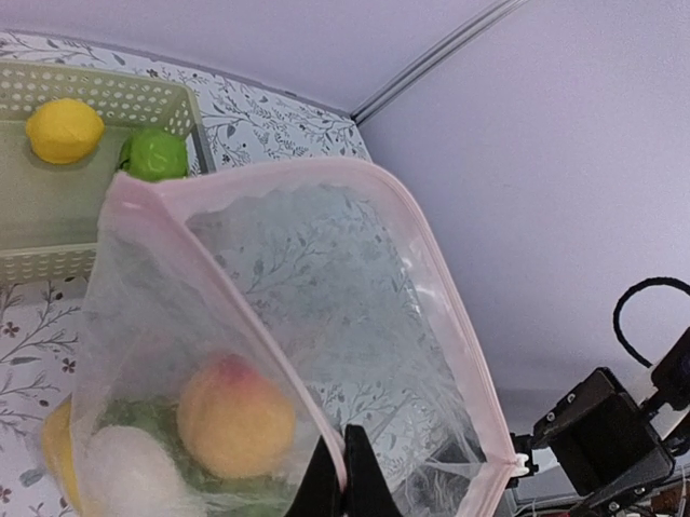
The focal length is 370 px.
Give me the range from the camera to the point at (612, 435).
18.4 cm.
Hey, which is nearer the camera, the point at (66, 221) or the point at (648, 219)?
The point at (66, 221).
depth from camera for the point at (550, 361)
63.2 cm.
